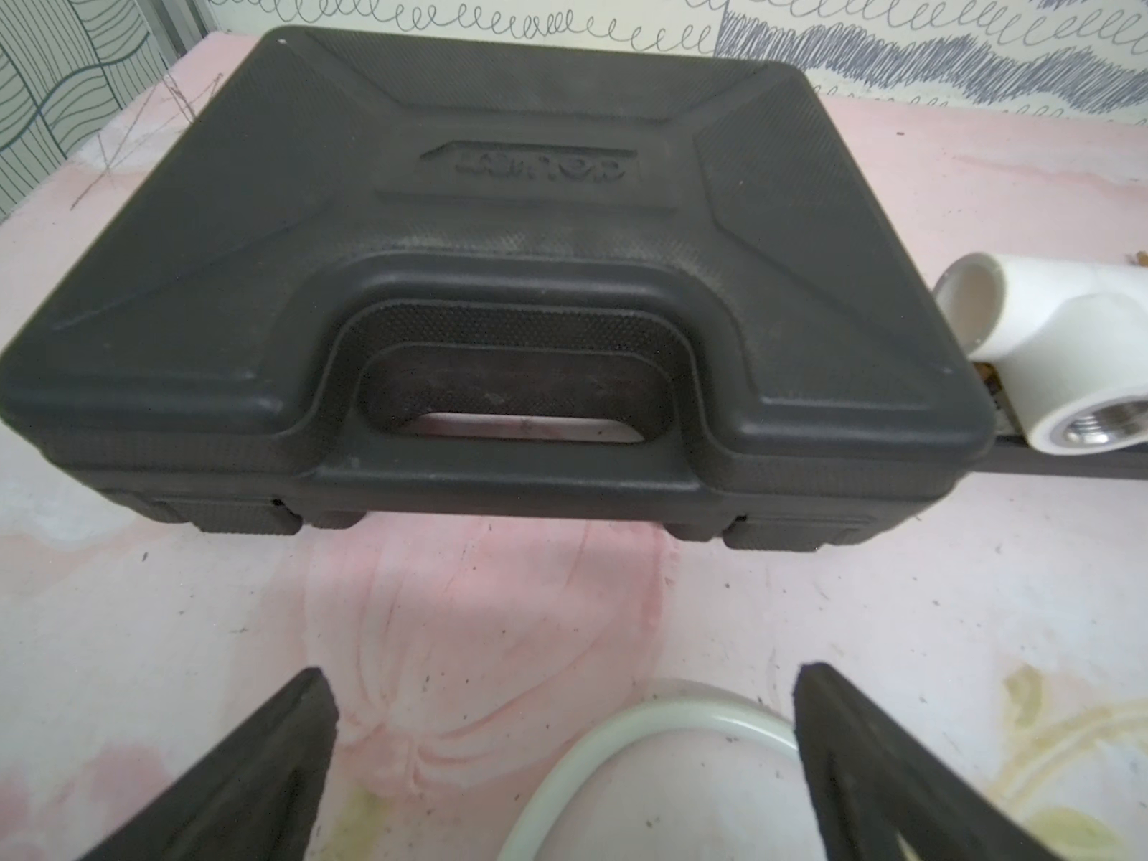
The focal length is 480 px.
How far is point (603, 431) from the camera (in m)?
0.171
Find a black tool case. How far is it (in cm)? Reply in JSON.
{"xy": [427, 225], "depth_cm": 13.0}
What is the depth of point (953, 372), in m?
0.114
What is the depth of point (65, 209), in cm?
22.8
